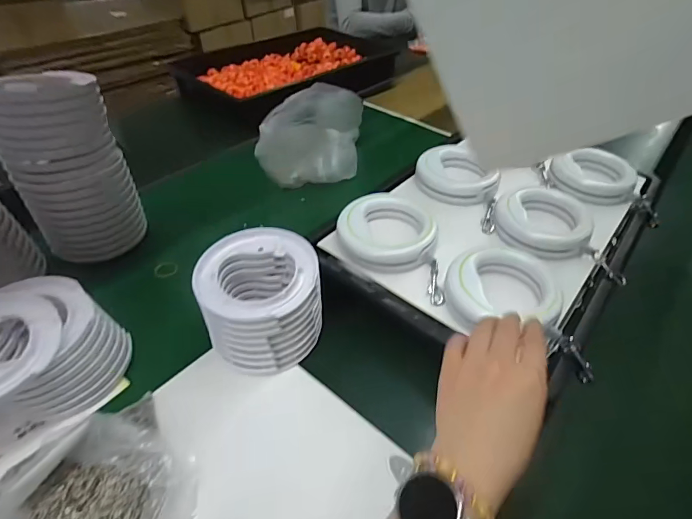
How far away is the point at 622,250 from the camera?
0.560 meters

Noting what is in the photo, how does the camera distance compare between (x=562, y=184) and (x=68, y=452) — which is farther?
(x=562, y=184)

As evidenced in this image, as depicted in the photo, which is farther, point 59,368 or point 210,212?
point 210,212

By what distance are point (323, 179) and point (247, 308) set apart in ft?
1.334

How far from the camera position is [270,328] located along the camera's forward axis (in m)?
0.455

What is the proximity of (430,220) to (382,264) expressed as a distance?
90 mm

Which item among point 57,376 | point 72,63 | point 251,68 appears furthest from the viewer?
point 72,63

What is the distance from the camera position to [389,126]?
3.615 ft

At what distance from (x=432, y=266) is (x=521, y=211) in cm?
17.2

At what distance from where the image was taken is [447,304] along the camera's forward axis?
47.2cm

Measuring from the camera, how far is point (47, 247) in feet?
2.198

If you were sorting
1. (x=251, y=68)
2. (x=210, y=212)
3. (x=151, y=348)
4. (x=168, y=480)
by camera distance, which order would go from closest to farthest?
(x=168, y=480)
(x=151, y=348)
(x=210, y=212)
(x=251, y=68)

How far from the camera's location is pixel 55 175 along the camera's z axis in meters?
0.588

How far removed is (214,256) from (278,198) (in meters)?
0.423

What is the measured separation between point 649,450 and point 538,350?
94.1 centimetres

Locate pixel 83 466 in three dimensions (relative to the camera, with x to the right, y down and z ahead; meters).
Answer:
(-0.249, 0.198, 0.419)

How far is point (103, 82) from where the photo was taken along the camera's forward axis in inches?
94.34

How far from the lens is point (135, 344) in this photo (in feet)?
1.822

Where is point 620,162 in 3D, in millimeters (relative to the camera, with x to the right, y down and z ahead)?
(449, -158, 626)

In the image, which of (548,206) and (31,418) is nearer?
(31,418)

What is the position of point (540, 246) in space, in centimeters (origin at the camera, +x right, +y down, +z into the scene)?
(26.7, -1.8, 53.5)

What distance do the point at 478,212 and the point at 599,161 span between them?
0.247 m

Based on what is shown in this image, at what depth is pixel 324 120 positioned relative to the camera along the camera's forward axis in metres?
0.840
